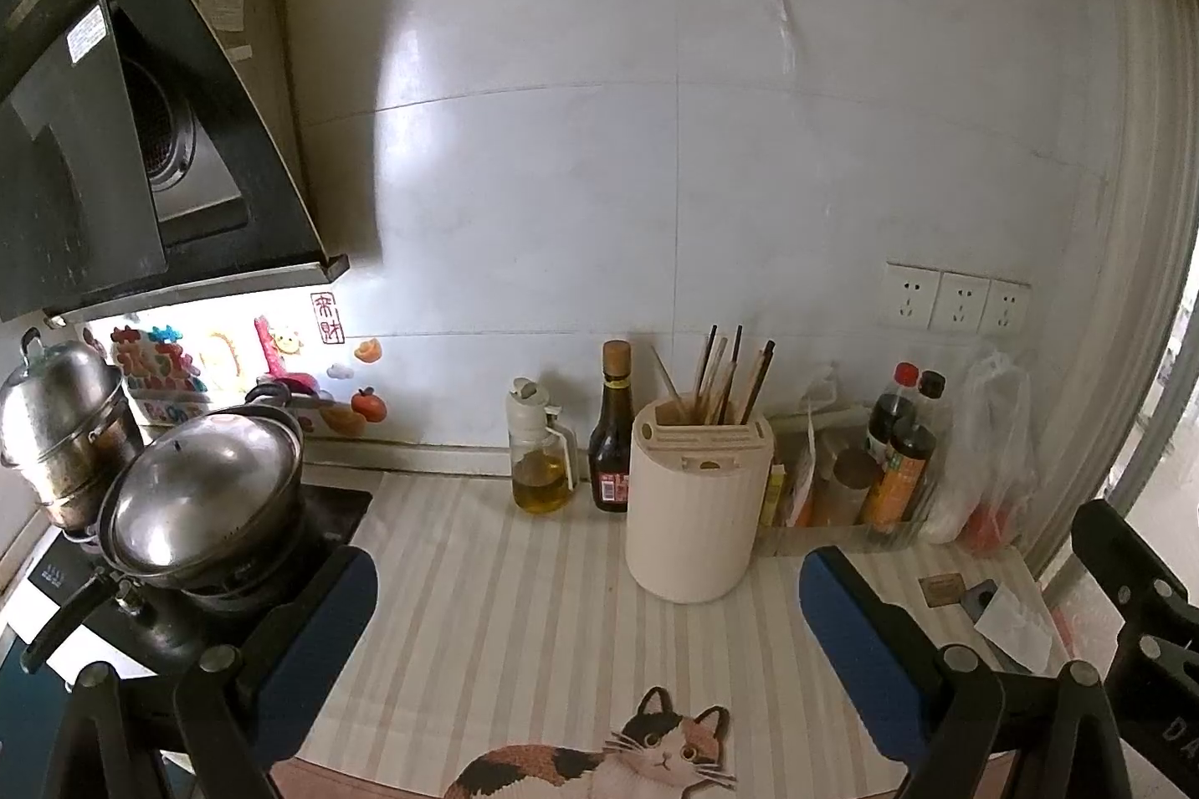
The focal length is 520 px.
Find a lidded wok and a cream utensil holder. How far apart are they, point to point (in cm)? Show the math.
Lidded wok: pixel (205, 491), depth ≈ 50.7 cm
Cream utensil holder: pixel (694, 500), depth ≈ 48.4 cm
Gap in the image plane ≈ 58.0 cm
Depth gap = 50.7 - 48.4 = 2.3 cm
Total distance = √(gap in the image plane² + depth gap²) = √(58.0² + 2.3²) = 58.0 cm
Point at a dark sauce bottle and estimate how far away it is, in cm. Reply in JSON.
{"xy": [612, 430], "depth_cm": 64.7}
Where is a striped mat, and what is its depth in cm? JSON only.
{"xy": [497, 609], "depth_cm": 57.8}
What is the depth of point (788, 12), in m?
0.40
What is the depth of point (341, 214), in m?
0.56
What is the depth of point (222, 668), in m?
0.06
